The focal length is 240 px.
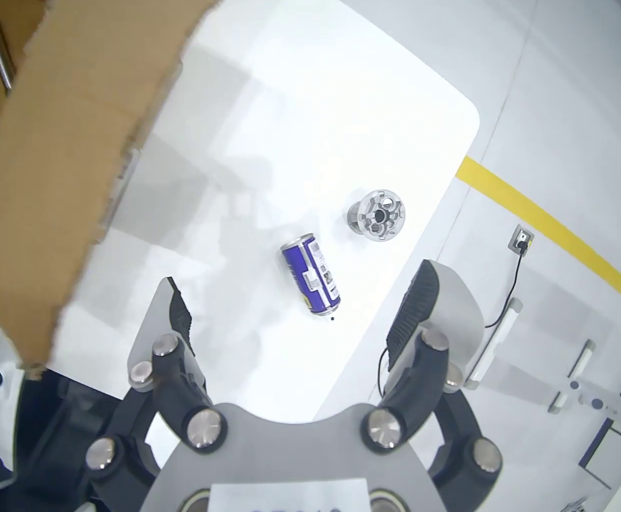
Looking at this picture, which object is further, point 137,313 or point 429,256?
point 429,256

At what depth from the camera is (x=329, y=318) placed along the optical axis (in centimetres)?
33.6

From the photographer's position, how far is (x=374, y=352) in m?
0.965

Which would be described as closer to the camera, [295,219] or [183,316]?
[183,316]

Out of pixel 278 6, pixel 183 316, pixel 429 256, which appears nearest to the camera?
pixel 183 316

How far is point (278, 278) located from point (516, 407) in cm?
160.9

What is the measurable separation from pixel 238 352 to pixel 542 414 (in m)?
1.845

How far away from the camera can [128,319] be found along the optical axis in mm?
292

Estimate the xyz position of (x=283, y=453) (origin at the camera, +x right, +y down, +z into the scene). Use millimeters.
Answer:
(-6, 44, 53)

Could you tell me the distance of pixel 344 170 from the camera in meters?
0.309

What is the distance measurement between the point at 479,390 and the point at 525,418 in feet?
1.463

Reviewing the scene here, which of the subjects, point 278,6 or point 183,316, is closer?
point 183,316

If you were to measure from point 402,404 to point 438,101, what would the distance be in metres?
0.380

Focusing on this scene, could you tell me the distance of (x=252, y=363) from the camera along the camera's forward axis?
0.328 metres

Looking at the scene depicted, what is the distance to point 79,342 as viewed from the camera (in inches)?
11.20

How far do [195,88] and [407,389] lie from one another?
0.342 meters

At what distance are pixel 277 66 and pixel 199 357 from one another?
1.240 feet

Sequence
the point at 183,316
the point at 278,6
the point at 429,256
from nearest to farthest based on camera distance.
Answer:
the point at 183,316, the point at 278,6, the point at 429,256

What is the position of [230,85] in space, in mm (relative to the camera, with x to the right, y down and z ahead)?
(-95, -196, 271)

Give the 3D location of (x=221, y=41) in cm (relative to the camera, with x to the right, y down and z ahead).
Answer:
(-10.3, -24.6, 26.1)

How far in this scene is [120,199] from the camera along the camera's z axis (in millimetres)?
271

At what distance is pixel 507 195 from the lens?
1.051 metres

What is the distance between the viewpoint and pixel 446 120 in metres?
0.321
